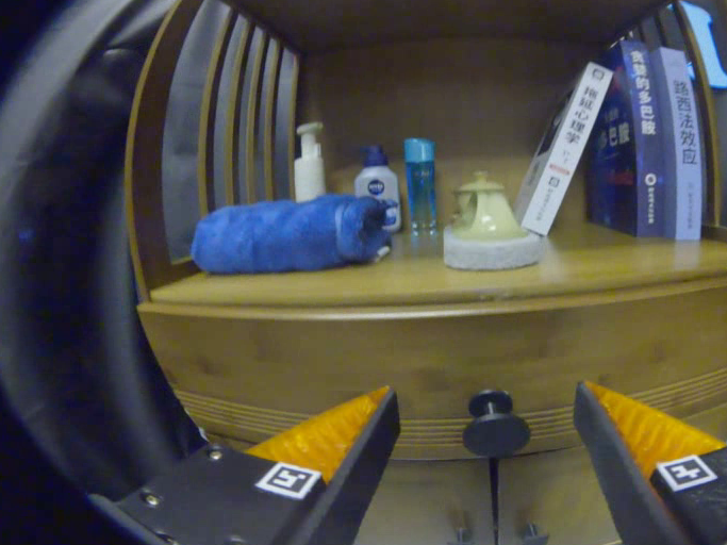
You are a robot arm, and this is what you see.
Q: How far is pixel column 569, row 223 from me, looking through this camera?
A: Estimated at 43.7 cm.
Q: Report the depth value at pixel column 253, row 212.
A: Close to 30.6 cm.
Q: In terms of distance to the camera, which is greater: pixel column 645, row 194 or pixel column 529, row 162?
A: Pixel column 529, row 162 is more distant.
Q: How far into the scene is pixel column 693, row 135, counting from the camera?
A: The camera is 20.6 cm from pixel column 693, row 135.
Q: Determine the distance from pixel column 649, row 28 to pixel column 203, row 233.
A: Straight line: 61.5 cm.
Q: From the camera, how far is pixel column 649, row 28?
A: Close to 23.3 cm.
